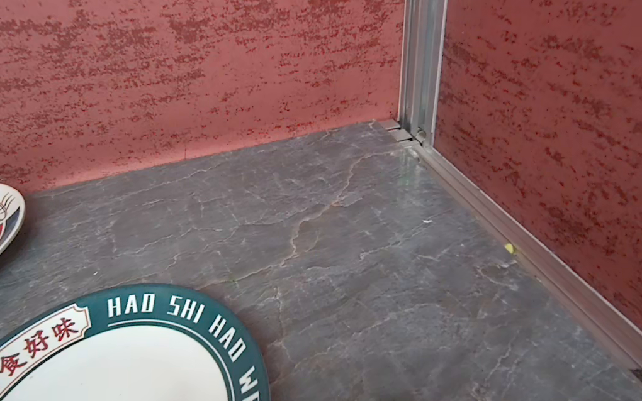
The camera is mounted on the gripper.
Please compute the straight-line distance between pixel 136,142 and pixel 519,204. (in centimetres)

39.4 centimetres

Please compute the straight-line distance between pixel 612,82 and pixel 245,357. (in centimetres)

29.3 centimetres

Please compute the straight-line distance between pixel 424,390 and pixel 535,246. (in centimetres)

21.1 centimetres

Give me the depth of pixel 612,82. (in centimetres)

29.8 centimetres

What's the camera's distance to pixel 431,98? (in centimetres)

50.7 centimetres

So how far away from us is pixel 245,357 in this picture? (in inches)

9.1 inches

